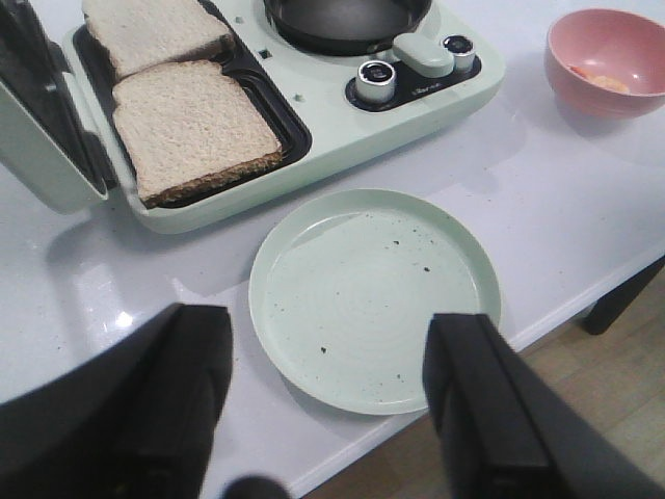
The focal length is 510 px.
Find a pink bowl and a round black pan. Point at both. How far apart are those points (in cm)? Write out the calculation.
Pink bowl: pixel (615, 44), depth ≈ 53.2 cm
Round black pan: pixel (324, 26), depth ≈ 50.4 cm
Offset in the image plane ≈ 30.1 cm
Depth offset = 53.2 − 50.4 = 2.8 cm
Total distance = √(offset in the image plane² + depth offset²) = √(30.1² + 2.8²) = 30.2 cm
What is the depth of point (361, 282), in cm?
39.7
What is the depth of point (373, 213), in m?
0.434
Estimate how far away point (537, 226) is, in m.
0.437
